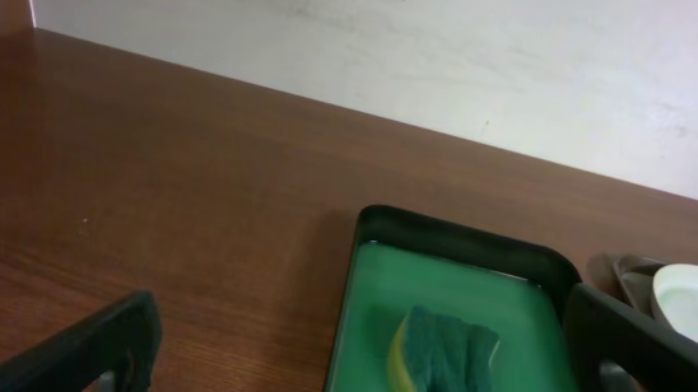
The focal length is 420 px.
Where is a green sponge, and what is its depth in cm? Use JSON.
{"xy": [442, 349], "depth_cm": 25.8}
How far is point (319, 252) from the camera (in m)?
0.353
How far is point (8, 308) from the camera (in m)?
0.248
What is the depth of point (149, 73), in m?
0.580
